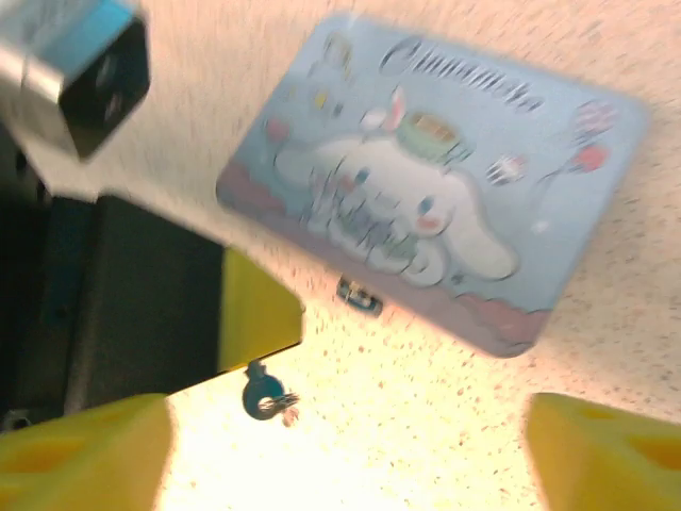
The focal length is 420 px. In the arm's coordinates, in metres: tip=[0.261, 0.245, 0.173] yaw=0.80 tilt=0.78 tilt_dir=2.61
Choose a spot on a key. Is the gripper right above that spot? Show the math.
Key: at (265, 396)
Spot straight below the gripper: (411, 396)
Offset right in the picture ≈ -0.035 m
Offset up in the picture ≈ 0.003 m
Picture right, in the arm's axes = (cos(yaw), sin(yaw)) = (cos(0.80), sin(0.80)) = (0.697, 0.717)
Picture up, in the arm's axes = (-sin(yaw), cos(yaw)) = (-0.717, 0.697)
Move = offset right * picture right + offset up * picture up = -0.035 * (0.697, 0.717) + 0.003 * (-0.717, 0.697) = (-0.027, -0.023) m
New position = tip + move = (0.261, 0.245) + (-0.027, -0.023) = (0.234, 0.222) m
Distance to move = sqrt((-0.027)^2 + (-0.023)^2) = 0.035 m
Lined up (within 0.02 m)? 0.035 >= 0.02, so no
